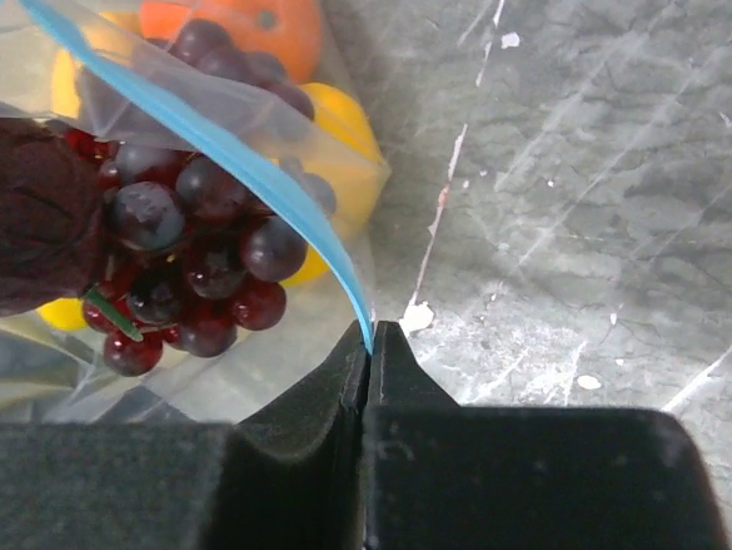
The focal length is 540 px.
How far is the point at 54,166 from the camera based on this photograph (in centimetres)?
13.6

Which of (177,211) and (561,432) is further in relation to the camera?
(177,211)

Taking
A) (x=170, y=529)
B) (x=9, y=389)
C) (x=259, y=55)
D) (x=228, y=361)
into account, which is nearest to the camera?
(x=170, y=529)

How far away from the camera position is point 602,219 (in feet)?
0.674

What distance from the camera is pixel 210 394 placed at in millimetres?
338

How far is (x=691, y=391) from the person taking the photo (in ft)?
0.643

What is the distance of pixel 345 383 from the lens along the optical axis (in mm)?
97

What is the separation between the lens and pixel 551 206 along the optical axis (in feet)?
0.705

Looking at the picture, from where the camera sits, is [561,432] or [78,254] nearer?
[561,432]

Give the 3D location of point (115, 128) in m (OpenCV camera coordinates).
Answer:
(-0.072, -0.042, 0.160)

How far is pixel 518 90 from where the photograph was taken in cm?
21.6

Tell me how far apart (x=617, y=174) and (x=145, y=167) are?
0.164 m

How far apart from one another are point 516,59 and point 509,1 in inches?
0.91

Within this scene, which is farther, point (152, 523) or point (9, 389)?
point (9, 389)

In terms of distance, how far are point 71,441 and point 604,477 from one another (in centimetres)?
3.2

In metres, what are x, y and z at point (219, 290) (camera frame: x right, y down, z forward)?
(-0.046, 0.005, 0.173)

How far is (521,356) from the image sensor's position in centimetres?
23.0

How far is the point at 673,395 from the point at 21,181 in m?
0.219

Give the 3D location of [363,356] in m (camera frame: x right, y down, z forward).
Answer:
(0.000, 0.017, 0.113)

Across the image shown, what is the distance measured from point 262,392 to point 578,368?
0.178 meters

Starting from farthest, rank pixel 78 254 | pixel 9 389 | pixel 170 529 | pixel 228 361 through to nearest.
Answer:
pixel 9 389, pixel 228 361, pixel 78 254, pixel 170 529

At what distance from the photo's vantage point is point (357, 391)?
94 mm

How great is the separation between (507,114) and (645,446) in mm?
207
